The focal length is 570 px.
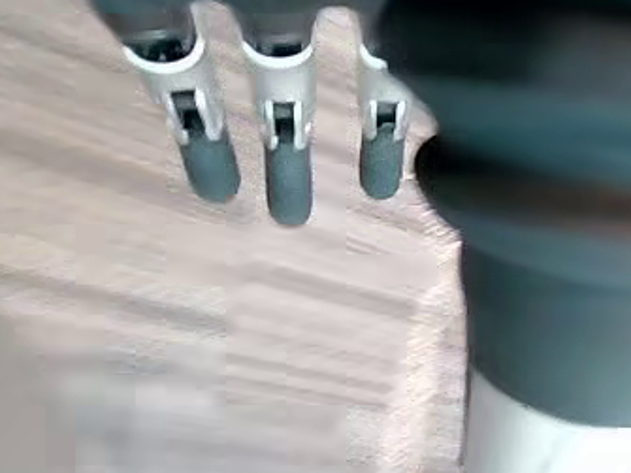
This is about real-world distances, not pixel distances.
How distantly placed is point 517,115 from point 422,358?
551mm

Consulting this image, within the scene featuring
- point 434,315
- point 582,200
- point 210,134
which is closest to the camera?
point 582,200

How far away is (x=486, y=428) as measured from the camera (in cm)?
15.2

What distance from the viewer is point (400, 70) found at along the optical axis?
0.07m

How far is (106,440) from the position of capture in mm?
458

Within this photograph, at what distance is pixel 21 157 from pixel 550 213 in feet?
1.65

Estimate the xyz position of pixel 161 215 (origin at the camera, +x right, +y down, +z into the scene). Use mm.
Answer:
(-135, -16, 529)

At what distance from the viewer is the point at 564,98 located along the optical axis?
2.76 inches

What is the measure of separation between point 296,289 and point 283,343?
0.06 m

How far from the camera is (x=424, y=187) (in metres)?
0.09

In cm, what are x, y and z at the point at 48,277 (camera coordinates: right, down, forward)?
(-21.3, 3.5, 48.0)

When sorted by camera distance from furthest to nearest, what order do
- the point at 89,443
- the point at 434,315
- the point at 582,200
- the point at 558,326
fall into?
the point at 434,315
the point at 89,443
the point at 558,326
the point at 582,200

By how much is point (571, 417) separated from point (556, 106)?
0.10 m

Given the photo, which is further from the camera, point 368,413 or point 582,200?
point 368,413

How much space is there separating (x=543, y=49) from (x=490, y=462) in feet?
0.41

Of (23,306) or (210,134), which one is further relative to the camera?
(23,306)

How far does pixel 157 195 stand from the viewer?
53.3 centimetres

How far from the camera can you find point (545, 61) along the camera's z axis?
6.9cm

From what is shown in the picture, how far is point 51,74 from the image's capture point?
1.744 ft

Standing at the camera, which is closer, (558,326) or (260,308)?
(558,326)

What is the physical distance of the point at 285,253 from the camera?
0.57m

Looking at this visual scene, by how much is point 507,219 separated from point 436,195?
0.041ft

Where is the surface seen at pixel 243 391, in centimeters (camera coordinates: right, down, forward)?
(-6.5, 14.0, 51.3)
